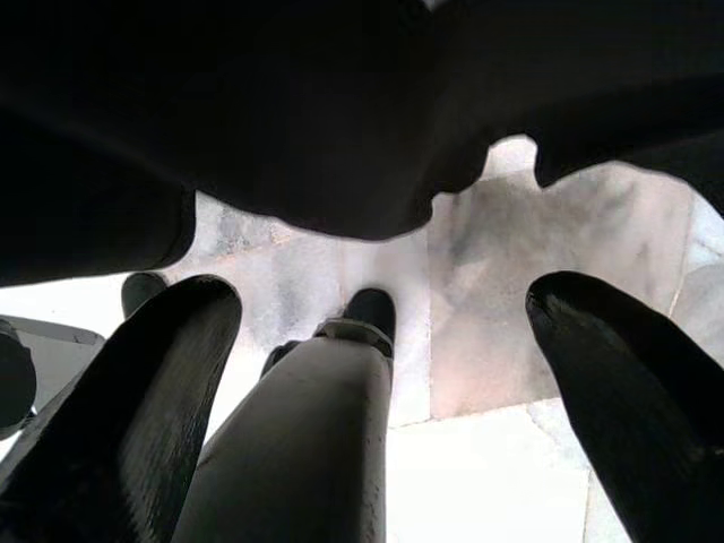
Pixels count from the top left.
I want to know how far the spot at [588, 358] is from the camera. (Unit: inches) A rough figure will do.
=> The spot at [588, 358] lies at roughly 3 in from the camera.
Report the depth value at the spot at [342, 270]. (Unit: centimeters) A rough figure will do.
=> The spot at [342, 270] lies at roughly 62 cm from the camera.
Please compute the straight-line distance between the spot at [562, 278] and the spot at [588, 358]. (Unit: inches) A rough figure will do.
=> As the crow flies, the spot at [562, 278] to the spot at [588, 358] is 1 in.
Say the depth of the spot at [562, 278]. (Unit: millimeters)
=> The spot at [562, 278] lies at roughly 99 mm from the camera.
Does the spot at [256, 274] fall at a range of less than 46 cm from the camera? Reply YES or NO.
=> NO
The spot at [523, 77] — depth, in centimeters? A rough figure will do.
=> The z-distance from the camera to the spot at [523, 77] is 11 cm.
